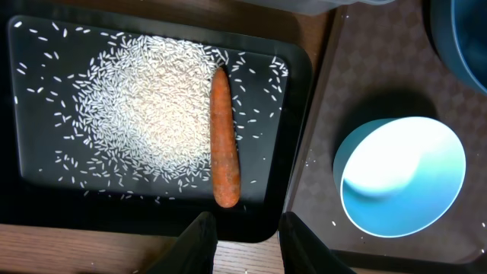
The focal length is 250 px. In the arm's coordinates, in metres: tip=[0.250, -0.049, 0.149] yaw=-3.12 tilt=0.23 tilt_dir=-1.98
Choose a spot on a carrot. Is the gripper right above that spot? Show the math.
Carrot: pixel (225, 170)
Where the gripper would land: (230, 137)
Gap right in the picture ≈ -0.005 m
Gap up in the picture ≈ -0.031 m
Picture right, in the arm's axes = (cos(yaw), sin(yaw)) = (cos(-3.12), sin(-3.12)) = (-1.000, -0.022)
Picture up, in the arm's axes = (-sin(yaw), cos(yaw)) = (0.022, -1.000)
Move = gap right · picture right + gap up · picture up = -0.005 · (-1.000, -0.022) + (-0.031) · (0.022, -1.000) = (0.004, 0.031) m
Goal = tip + move = (0.250, -0.049) + (0.004, 0.031) = (0.254, -0.018) m
Distance to move = √(0.004² + 0.031²) = 0.031 m
Lined up (within 0.02 m)? 0.031 ≥ 0.02, so no
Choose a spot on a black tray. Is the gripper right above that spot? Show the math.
Black tray: pixel (42, 205)
Where the gripper would land: (230, 137)
Gap right in the picture ≈ -0.188 m
Gap up in the picture ≈ -0.072 m
Picture right, in the arm's axes = (cos(yaw), sin(yaw)) = (cos(-3.12), sin(-3.12)) = (-1.000, -0.022)
Picture up, in the arm's axes = (-sin(yaw), cos(yaw)) = (0.022, -1.000)
Move = gap right · picture right + gap up · picture up = -0.188 · (-1.000, -0.022) + (-0.072) · (0.022, -1.000) = (0.186, 0.076) m
Goal = tip + move = (0.250, -0.049) + (0.186, 0.076) = (0.436, 0.027) m
Distance to move = √(0.186² + 0.076²) = 0.201 m
Lined up (within 0.02 m)? 0.201 ≥ 0.02, so no
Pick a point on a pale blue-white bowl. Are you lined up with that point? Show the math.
Pale blue-white bowl: pixel (399, 162)
Where the gripper would land: (230, 137)
Gap right in the picture ≈ 0.183 m
Gap up in the picture ≈ -0.035 m
Picture right, in the arm's axes = (cos(yaw), sin(yaw)) = (cos(-3.12), sin(-3.12)) = (-1.000, -0.022)
Picture up, in the arm's axes = (-sin(yaw), cos(yaw)) = (0.022, -1.000)
Move = gap right · picture right + gap up · picture up = 0.183 · (-1.000, -0.022) + (-0.035) · (0.022, -1.000) = (-0.184, 0.031) m
Goal = tip + move = (0.250, -0.049) + (-0.184, 0.031) = (0.066, -0.018) m
Distance to move = √((-0.184)² + 0.031²) = 0.187 m
Lined up (within 0.02 m)? 0.187 ≥ 0.02, so no
